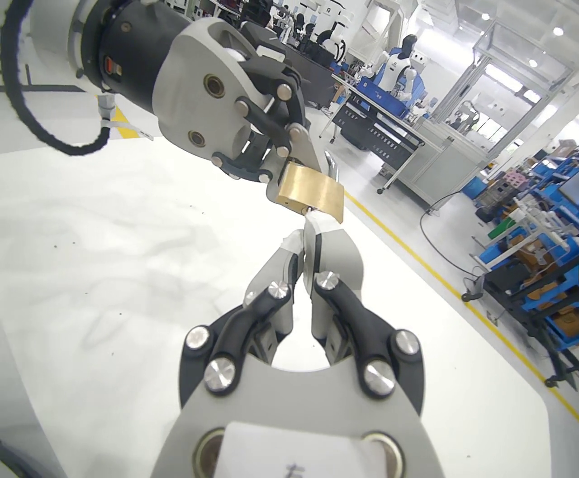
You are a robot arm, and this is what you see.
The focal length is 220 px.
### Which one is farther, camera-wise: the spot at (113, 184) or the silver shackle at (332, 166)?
the spot at (113, 184)

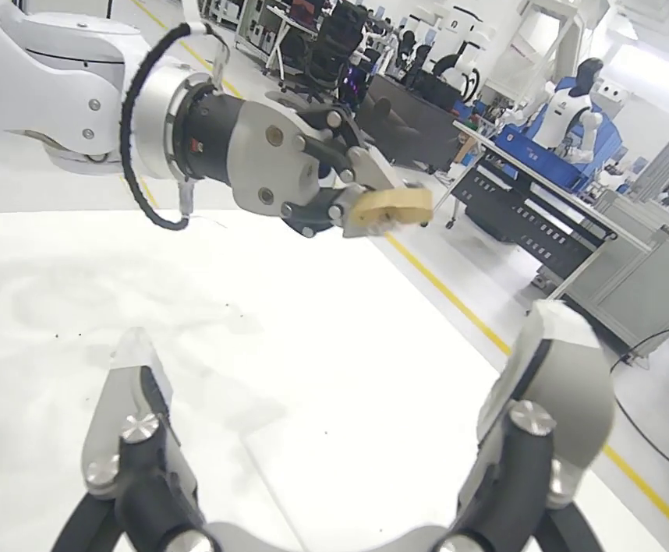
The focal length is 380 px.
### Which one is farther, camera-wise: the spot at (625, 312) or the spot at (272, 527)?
the spot at (625, 312)

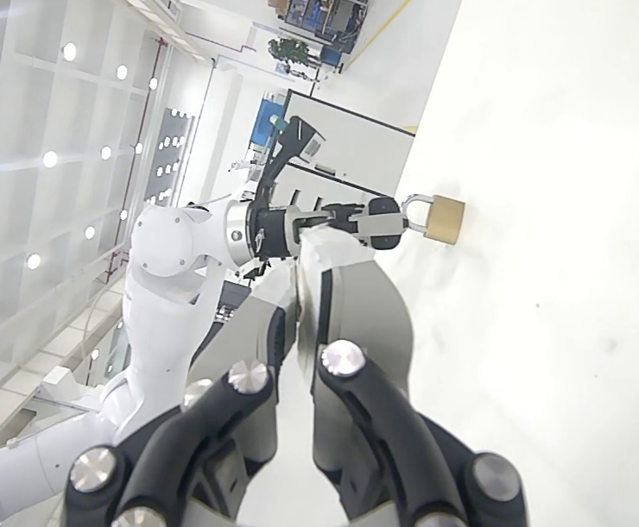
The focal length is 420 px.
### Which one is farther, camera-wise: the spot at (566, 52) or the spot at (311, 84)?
the spot at (311, 84)

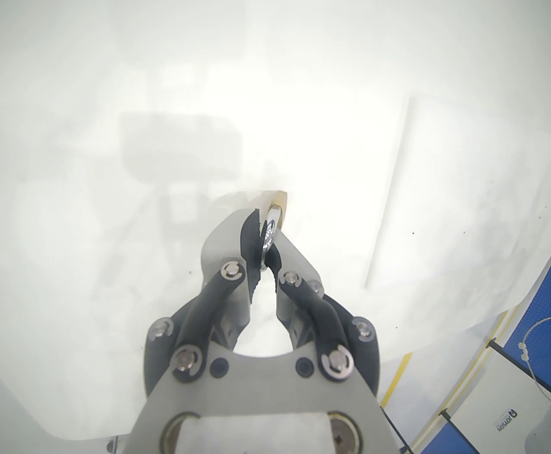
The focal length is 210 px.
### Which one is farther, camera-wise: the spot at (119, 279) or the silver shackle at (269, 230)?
the spot at (119, 279)

